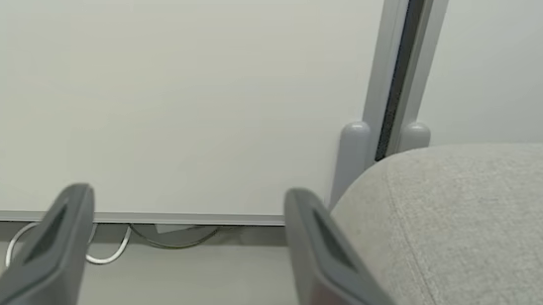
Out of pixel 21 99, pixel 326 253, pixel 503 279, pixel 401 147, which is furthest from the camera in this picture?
pixel 401 147

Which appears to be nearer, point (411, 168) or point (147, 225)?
point (411, 168)

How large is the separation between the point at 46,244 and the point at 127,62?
0.565 metres

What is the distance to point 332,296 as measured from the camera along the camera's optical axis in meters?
0.079

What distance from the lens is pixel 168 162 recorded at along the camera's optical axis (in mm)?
693

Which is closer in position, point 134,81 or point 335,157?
point 134,81

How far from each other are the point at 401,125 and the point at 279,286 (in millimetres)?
290

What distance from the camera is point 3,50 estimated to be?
587 mm

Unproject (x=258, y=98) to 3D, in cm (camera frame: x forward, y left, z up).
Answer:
(65.7, 2.0, 7.1)

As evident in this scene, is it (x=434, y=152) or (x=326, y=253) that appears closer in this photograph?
(x=326, y=253)

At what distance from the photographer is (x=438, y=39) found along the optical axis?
644 millimetres

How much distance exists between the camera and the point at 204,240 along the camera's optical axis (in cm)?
80.6

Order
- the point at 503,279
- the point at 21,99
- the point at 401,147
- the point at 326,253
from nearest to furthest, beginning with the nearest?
1. the point at 326,253
2. the point at 503,279
3. the point at 21,99
4. the point at 401,147

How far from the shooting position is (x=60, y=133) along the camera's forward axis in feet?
2.137

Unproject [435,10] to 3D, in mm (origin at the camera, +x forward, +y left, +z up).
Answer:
(626, -193, 170)

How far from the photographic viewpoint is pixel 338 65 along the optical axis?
0.647 m

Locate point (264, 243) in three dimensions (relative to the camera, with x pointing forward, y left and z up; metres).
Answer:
(0.820, 0.015, -0.153)

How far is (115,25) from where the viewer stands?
1.932 ft

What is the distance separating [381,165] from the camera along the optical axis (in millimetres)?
430

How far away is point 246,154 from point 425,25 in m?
0.281

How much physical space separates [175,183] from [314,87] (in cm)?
24.2

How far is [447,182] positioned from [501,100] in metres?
0.383

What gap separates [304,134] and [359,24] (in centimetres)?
16.0
